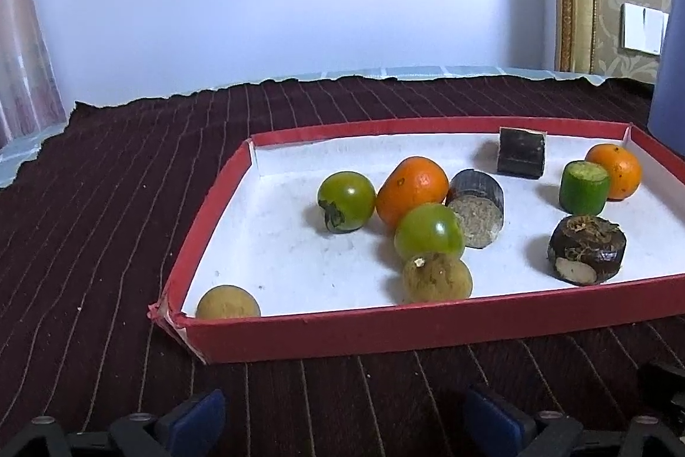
The straight-line distance between the green fruit at (345, 195) and the red-rimmed white tray at (325, 291) is 56 millimetres.
The span of the green fruit at (345, 195) from edge to edge is 31 millimetres.
Measured from the camera, the orange at (416, 182) is 224 millimetres away.
